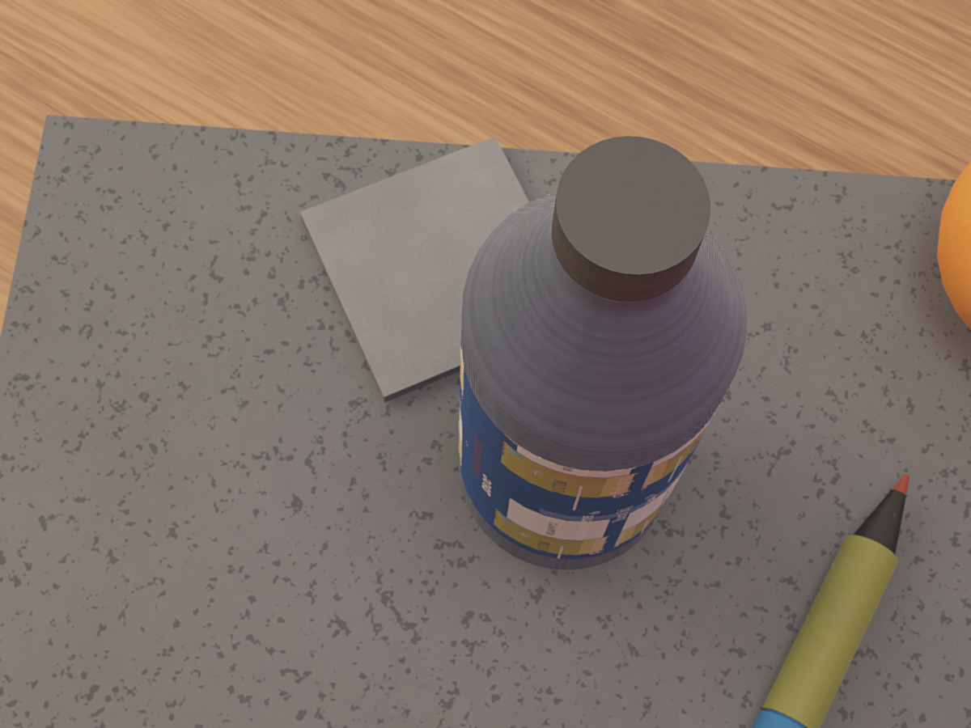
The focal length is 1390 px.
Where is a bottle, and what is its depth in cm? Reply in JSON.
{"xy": [594, 354], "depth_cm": 29.1}
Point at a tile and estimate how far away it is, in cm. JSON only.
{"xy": [413, 259], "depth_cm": 45.3}
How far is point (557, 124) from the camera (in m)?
0.479
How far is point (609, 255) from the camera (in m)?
0.265
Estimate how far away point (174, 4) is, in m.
0.493
